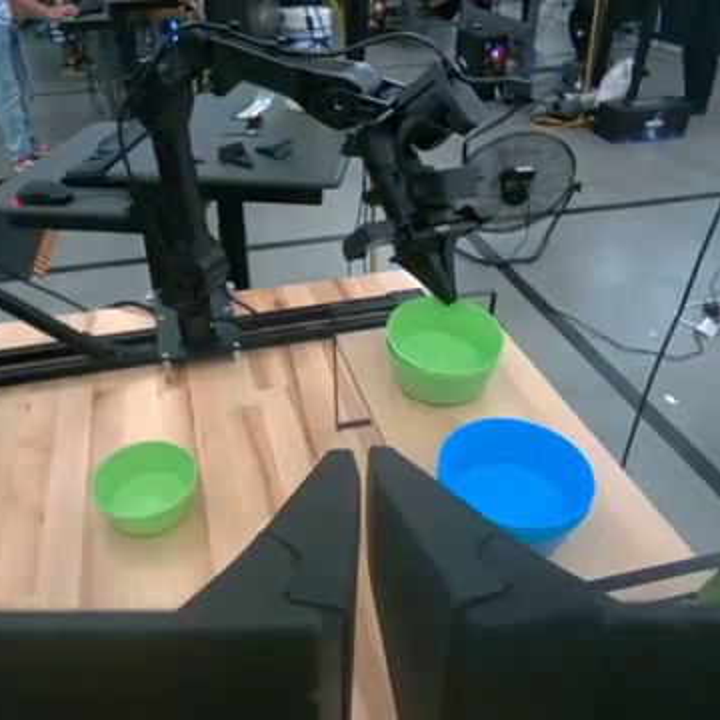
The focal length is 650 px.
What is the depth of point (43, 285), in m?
2.92
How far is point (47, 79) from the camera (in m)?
4.90
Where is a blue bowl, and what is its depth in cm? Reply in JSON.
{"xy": [517, 471], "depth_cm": 55.7}
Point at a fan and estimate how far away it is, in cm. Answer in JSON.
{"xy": [527, 163], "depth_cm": 276.6}
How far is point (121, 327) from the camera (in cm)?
104.7
